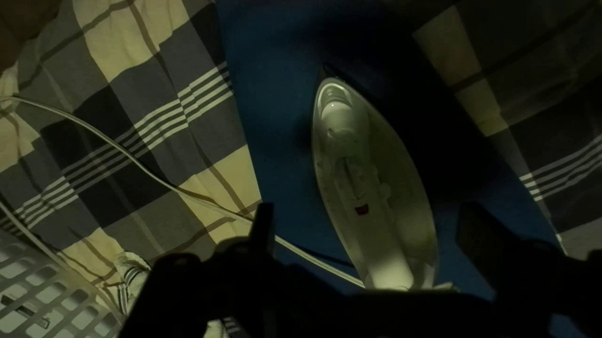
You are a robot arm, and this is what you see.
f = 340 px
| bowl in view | No |
| pressing iron position in the image | (409, 188) |
| can see the blue ironing board | Yes |
| distance from camera to the spot at pixel (37, 118) | 19 inches |
